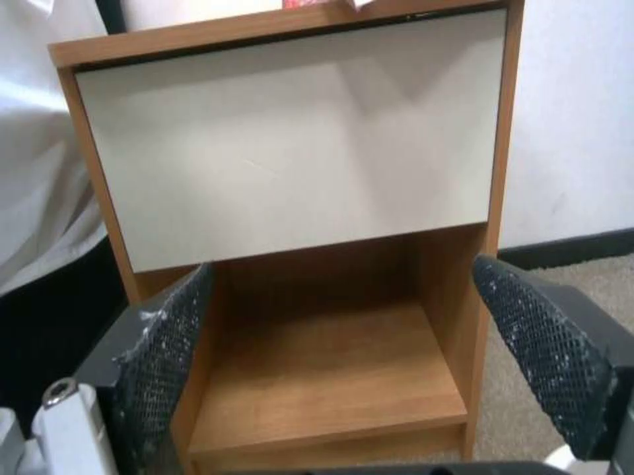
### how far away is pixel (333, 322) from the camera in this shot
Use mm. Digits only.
583

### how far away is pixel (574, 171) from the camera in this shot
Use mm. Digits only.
682

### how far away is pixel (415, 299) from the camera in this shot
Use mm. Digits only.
608

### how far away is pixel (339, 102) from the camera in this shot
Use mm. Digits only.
288

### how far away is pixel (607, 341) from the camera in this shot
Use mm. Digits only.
73

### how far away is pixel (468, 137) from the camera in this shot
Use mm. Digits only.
303

